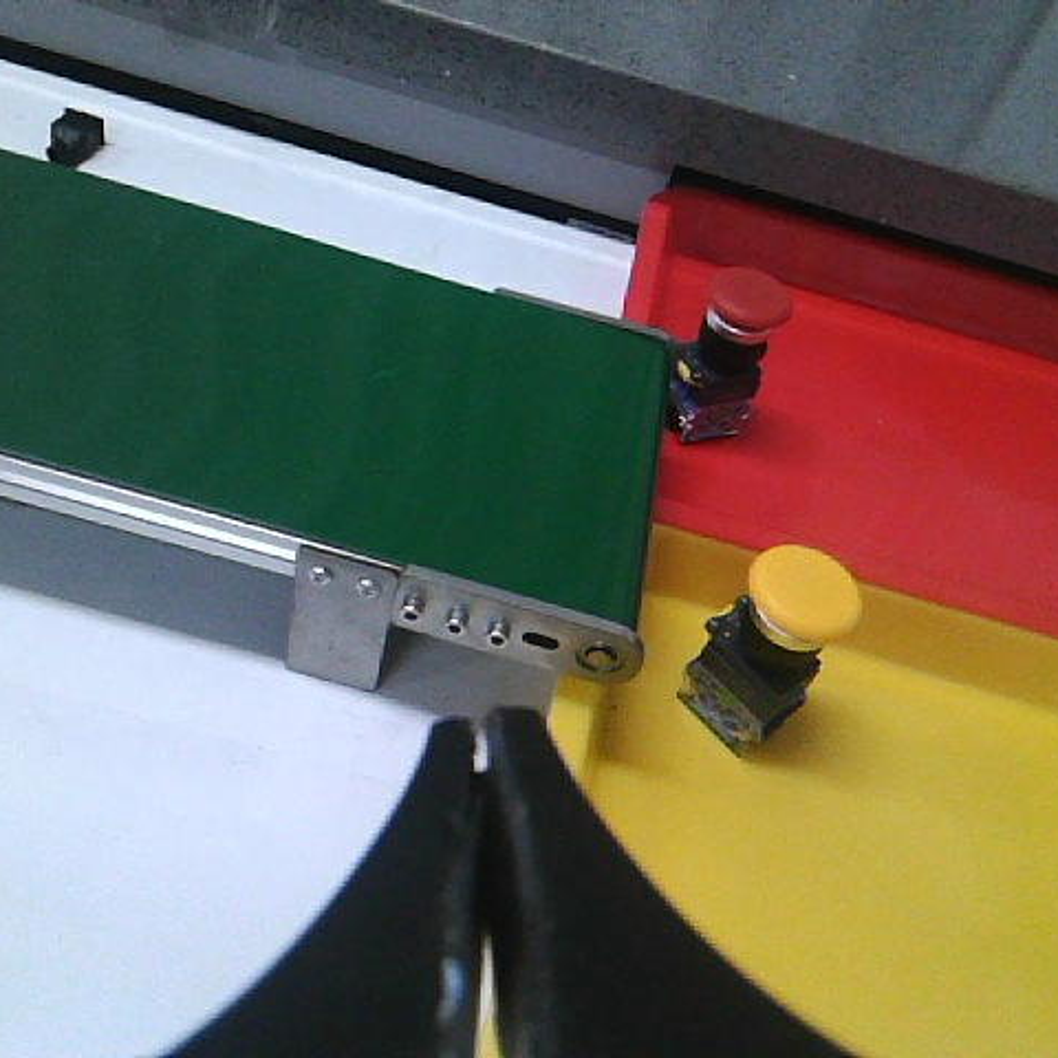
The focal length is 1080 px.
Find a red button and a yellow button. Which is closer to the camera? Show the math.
Red button: pixel (748, 298), depth ≈ 46.1 cm
Yellow button: pixel (803, 594), depth ≈ 35.4 cm
Comparison: 35.4 < 46.1
Answer: yellow button
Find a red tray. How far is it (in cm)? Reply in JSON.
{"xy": [968, 430], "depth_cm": 54.8}
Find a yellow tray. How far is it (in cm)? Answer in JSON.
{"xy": [944, 865], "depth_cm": 38.3}
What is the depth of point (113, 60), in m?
0.607
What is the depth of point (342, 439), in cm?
37.2
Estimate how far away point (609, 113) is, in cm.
55.3
